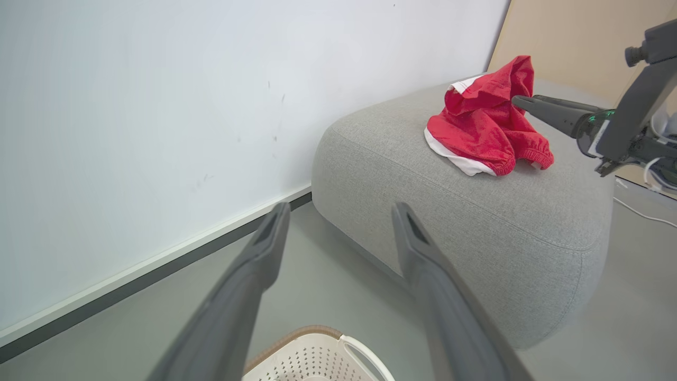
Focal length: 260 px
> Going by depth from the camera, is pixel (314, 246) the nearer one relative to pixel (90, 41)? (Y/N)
N
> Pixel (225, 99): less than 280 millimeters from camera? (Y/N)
N
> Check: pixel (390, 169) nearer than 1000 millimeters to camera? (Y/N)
Y
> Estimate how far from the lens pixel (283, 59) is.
About 531 millimeters
